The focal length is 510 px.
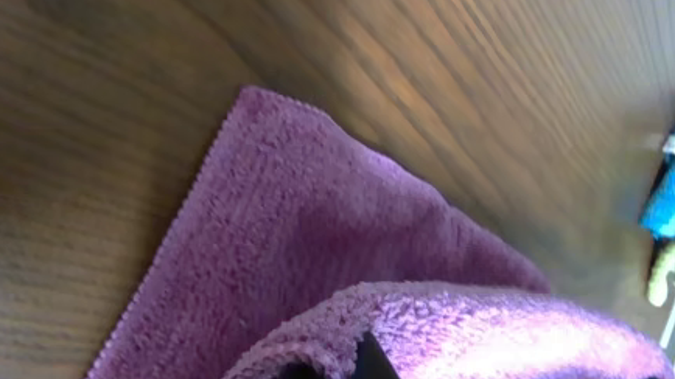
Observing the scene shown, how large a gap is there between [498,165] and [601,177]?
168 millimetres

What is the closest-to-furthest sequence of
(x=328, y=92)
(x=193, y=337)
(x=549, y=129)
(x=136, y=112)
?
(x=136, y=112) < (x=193, y=337) < (x=328, y=92) < (x=549, y=129)

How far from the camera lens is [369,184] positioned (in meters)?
0.179

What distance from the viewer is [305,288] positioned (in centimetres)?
16.8

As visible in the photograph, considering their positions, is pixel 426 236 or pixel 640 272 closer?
pixel 426 236

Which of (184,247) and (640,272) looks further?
(640,272)

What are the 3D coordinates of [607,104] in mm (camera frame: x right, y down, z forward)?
(188, -59, 352)

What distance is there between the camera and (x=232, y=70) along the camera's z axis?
139 millimetres

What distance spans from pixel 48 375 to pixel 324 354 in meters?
0.086

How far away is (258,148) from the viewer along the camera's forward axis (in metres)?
0.147

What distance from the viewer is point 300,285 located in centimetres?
16.7

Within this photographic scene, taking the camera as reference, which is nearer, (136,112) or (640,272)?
(136,112)

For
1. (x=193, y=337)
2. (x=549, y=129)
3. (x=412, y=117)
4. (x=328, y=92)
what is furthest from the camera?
(x=549, y=129)

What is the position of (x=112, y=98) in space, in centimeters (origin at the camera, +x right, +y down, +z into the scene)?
(-5.3, -2.2, 11.8)

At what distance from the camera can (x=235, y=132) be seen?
0.469ft

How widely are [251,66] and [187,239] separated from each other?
0.052 meters

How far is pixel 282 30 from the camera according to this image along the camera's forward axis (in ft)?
0.481

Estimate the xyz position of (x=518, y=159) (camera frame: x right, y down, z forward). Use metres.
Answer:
(0.099, -0.017, 0.276)

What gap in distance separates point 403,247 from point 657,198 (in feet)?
1.342

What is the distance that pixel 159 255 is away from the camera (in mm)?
136

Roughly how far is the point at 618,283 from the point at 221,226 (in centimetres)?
48.1

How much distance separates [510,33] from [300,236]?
0.149 meters

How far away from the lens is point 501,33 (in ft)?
0.759
